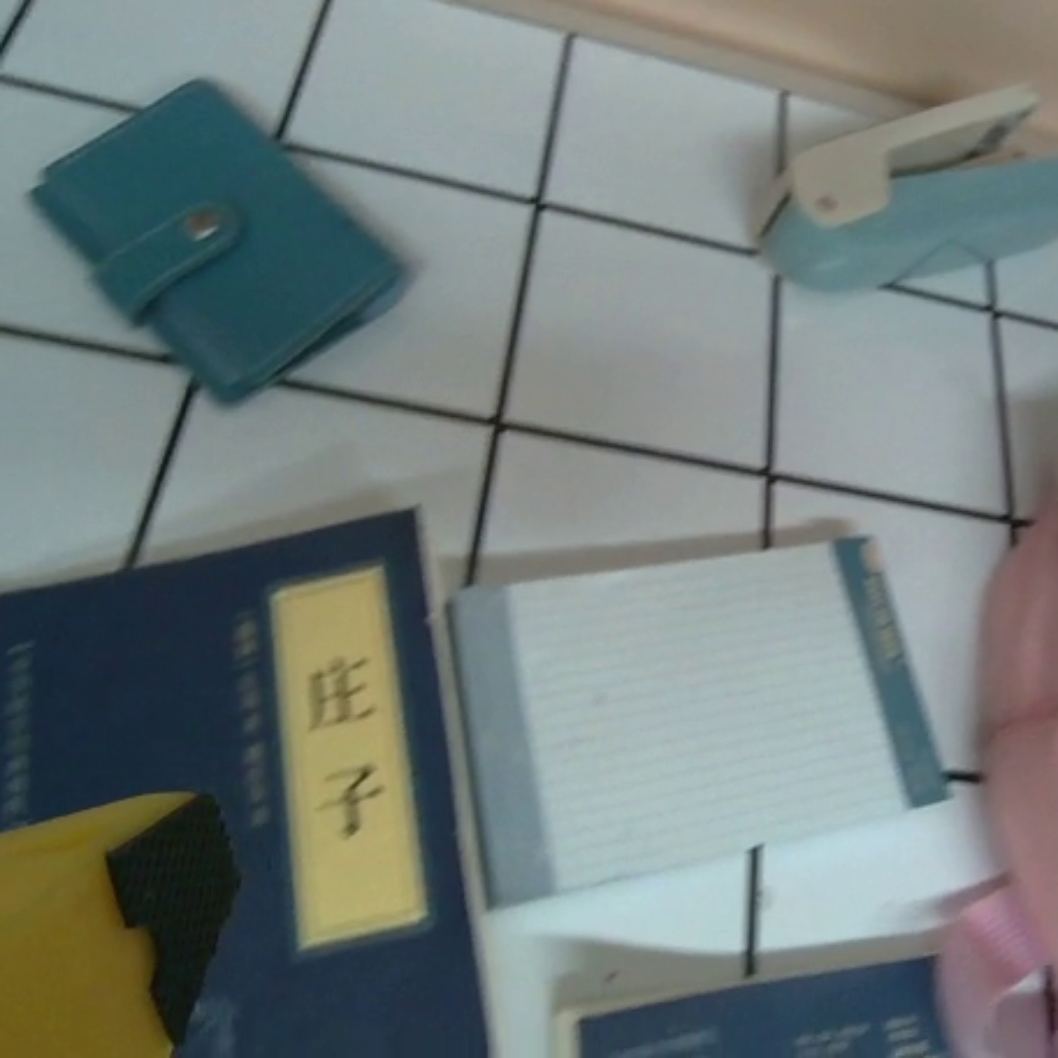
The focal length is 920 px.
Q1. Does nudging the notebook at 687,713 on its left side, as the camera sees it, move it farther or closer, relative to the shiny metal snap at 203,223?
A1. farther

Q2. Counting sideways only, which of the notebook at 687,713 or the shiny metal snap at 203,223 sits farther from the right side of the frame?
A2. the shiny metal snap

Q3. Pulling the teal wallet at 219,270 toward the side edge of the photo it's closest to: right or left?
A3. left

